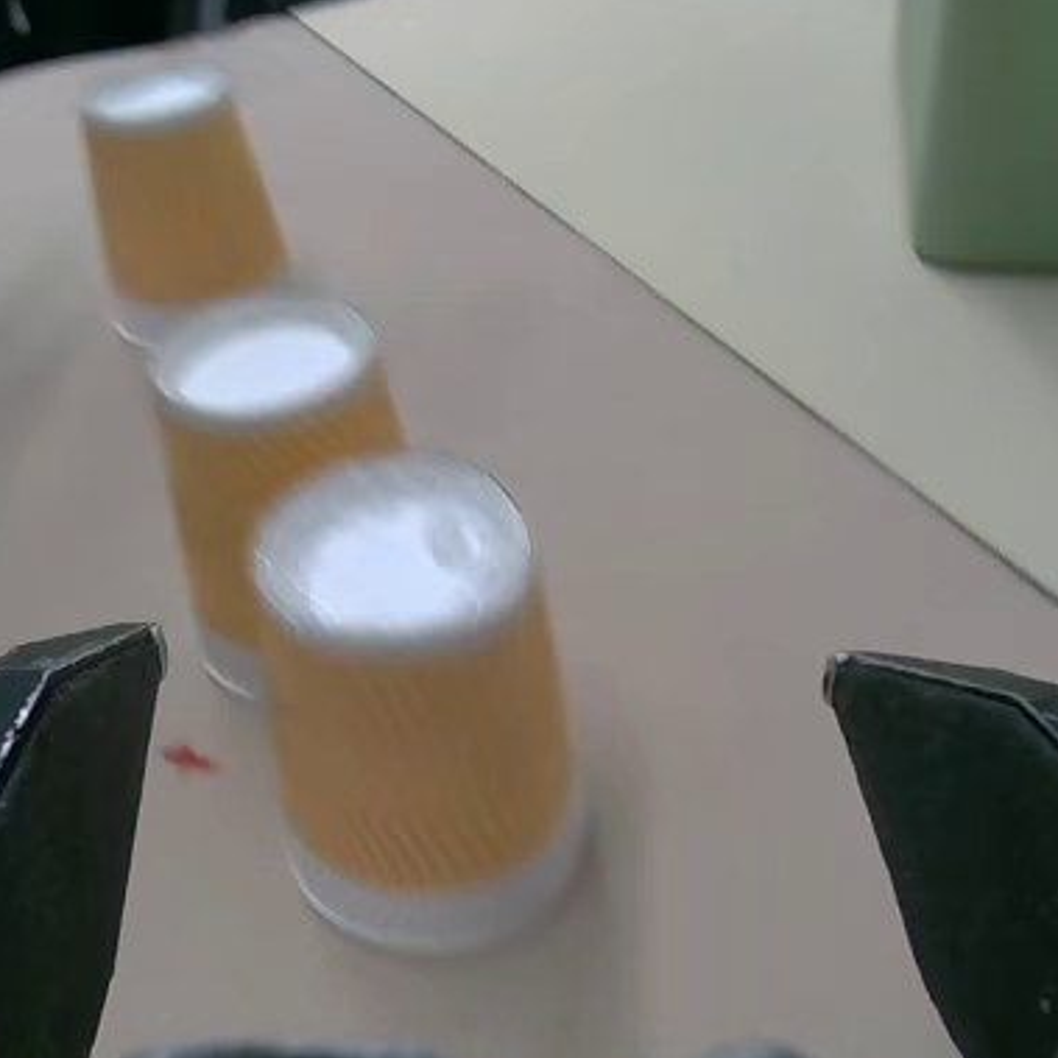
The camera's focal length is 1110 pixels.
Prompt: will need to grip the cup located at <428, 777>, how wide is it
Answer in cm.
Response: My estimate is 5.7 cm.

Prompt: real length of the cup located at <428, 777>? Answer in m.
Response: It's about 0.104 m long.

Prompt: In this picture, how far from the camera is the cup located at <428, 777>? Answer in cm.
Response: Somewhere near 20.2 cm.

